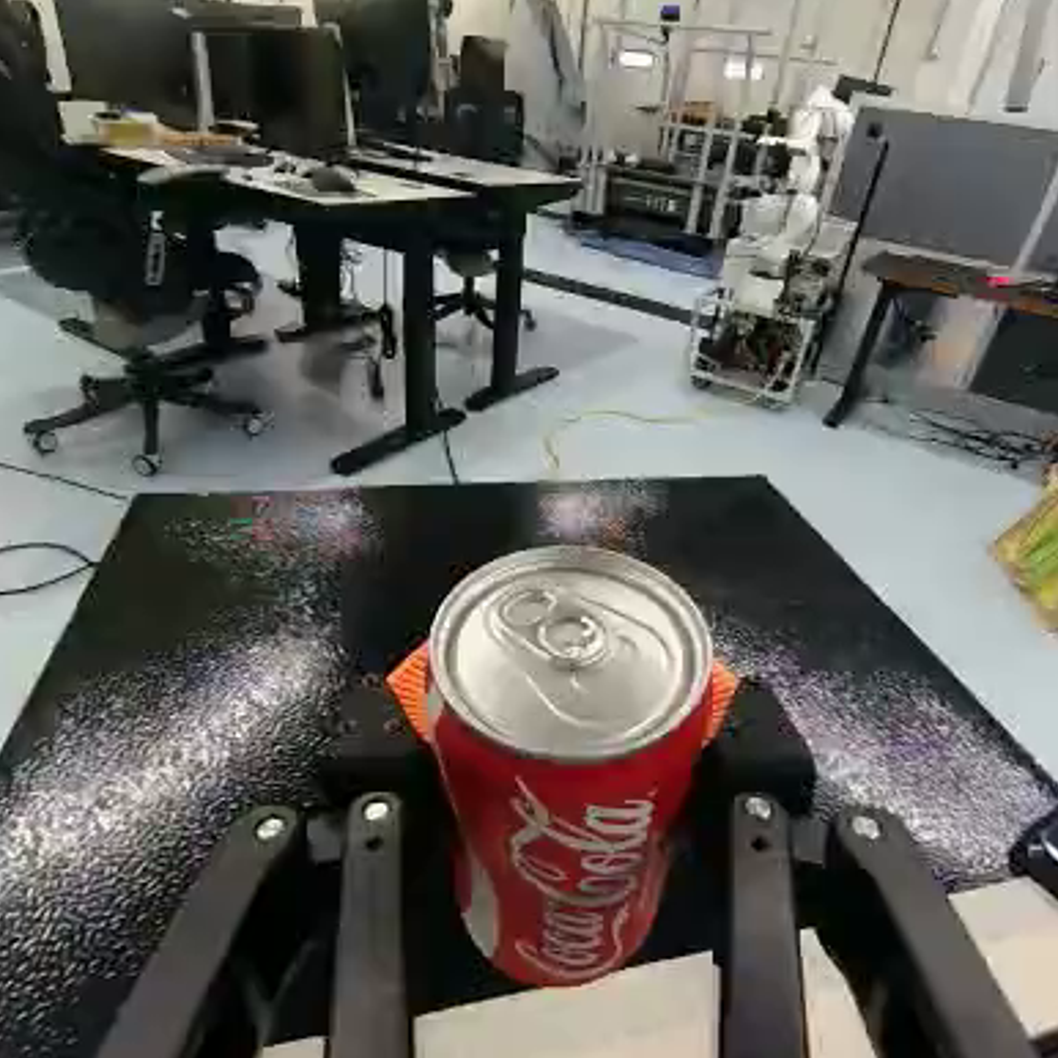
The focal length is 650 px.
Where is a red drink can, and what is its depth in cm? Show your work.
Position in the image: (576, 848)
Opposite edges: (439, 766), (692, 766)
Apparent size = 692 - 439 = 253 px
True size ~ 5.0 cm
Depth = focal length * true size / apparent size = 650 * 5.0 / 253 = 12.8 cm
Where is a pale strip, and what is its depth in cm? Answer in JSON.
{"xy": [837, 1023], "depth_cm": 22.0}
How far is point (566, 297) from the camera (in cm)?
407.3
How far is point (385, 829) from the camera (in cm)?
12.2
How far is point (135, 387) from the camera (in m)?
2.074
